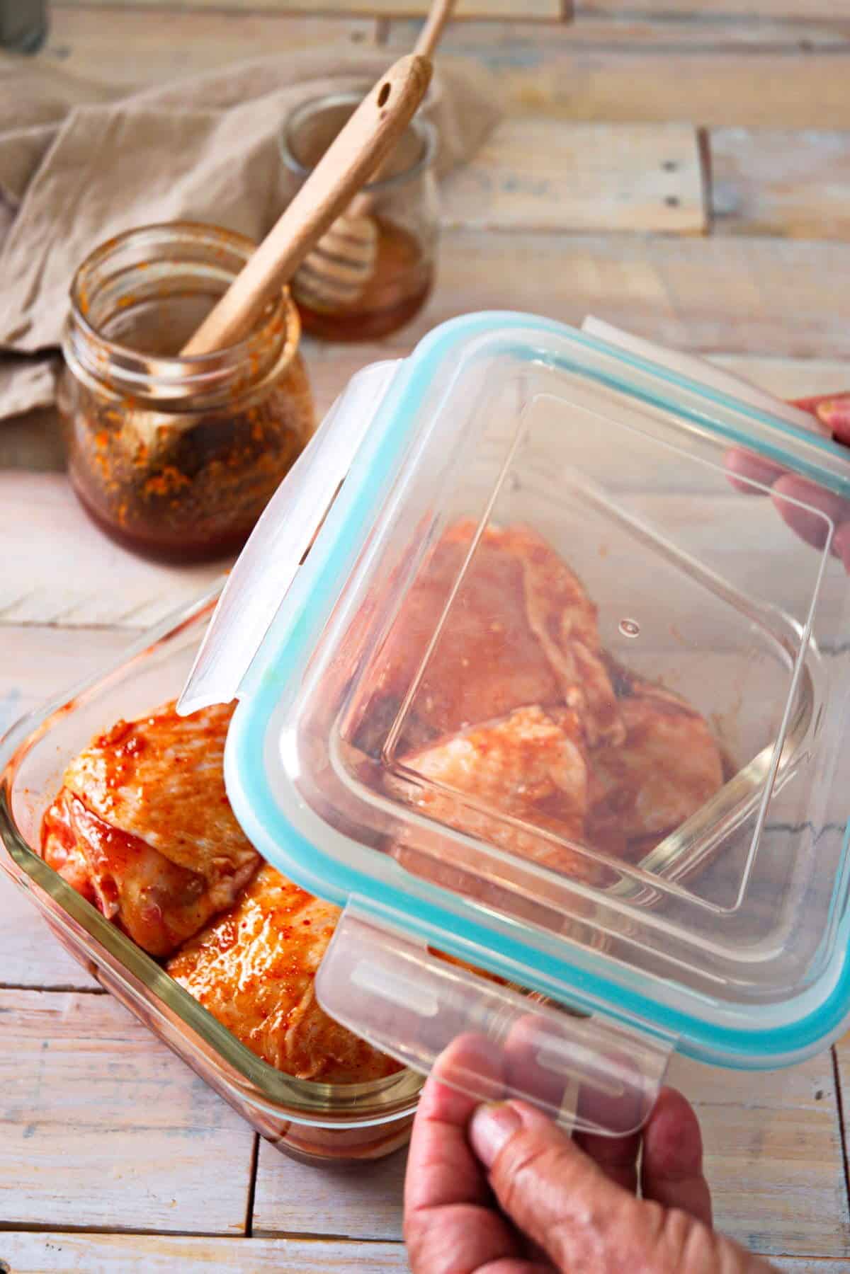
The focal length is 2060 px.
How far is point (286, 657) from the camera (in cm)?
53.2
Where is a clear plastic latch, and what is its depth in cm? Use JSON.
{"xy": [282, 543], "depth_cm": 56.3}
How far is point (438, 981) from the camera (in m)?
0.531
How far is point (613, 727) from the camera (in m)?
0.589
